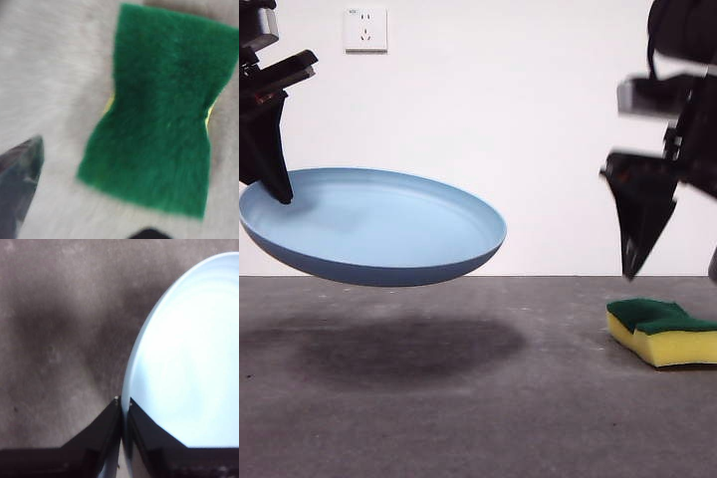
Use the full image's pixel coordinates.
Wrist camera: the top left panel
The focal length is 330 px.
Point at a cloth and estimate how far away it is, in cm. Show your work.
Pixel: (165, 108)
Edge pixels: (137, 205), (185, 13)
Size in the image = √((185 − 137)² + (205 − 13)²) = 198 px
Actual size ≈ 9.9 cm
Distance from the camera = focal length × actual size ÷ size in the image = 330 × 9.9 ÷ 198 = 16.5 cm
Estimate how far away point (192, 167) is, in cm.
16.6
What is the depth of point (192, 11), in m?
0.20
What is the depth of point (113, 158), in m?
0.17
